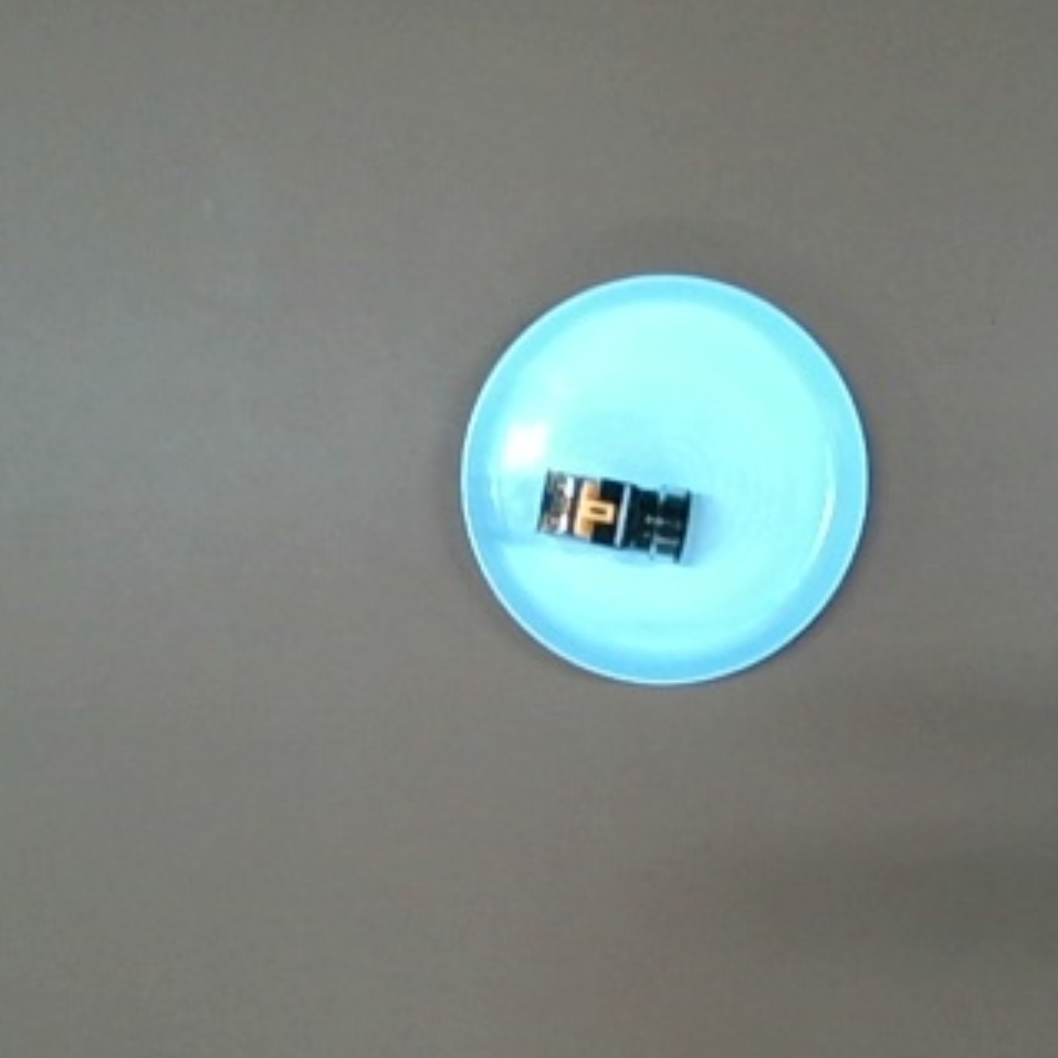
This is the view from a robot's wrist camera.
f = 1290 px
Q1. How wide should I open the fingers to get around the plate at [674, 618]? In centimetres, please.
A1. 18.8 cm

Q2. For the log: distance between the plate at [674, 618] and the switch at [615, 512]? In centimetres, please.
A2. 6.7 cm

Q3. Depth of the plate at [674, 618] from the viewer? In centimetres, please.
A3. 60.8 cm

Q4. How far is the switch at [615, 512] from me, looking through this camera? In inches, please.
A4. 22.4 in

